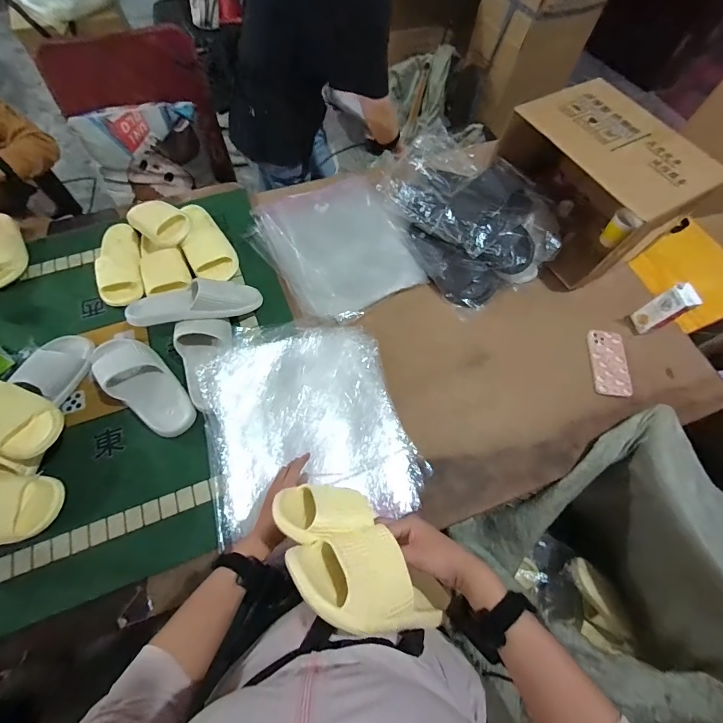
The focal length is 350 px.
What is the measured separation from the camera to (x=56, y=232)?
0.933 metres

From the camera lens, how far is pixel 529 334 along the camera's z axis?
94.3cm

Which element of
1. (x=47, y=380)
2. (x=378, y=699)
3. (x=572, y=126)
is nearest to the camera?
(x=378, y=699)

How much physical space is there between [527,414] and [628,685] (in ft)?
1.744

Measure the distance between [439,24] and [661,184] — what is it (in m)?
1.797

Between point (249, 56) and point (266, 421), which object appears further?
point (249, 56)

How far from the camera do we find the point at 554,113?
0.772m

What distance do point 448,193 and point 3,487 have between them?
104.0cm

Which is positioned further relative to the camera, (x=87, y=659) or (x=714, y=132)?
(x=714, y=132)

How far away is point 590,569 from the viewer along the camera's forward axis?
0.763m

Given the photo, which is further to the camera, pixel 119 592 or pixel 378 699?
pixel 119 592

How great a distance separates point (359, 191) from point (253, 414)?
64.5 cm

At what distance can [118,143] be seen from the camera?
108.5cm

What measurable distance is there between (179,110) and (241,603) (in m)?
1.341

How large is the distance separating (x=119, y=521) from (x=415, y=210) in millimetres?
902

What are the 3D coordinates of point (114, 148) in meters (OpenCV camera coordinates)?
(-0.762, -0.657, 1.091)

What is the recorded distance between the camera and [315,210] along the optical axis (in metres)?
0.925

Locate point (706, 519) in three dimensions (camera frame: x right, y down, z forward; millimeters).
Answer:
(596, 273, 611)

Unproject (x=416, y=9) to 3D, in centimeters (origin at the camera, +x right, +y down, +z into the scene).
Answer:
(28.1, -178.1, 179.3)

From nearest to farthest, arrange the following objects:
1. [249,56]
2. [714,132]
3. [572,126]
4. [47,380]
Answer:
1. [47,380]
2. [572,126]
3. [249,56]
4. [714,132]

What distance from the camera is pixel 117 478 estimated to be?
2.169 feet

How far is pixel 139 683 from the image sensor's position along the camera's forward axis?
0.333m

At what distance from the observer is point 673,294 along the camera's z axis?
2.441ft
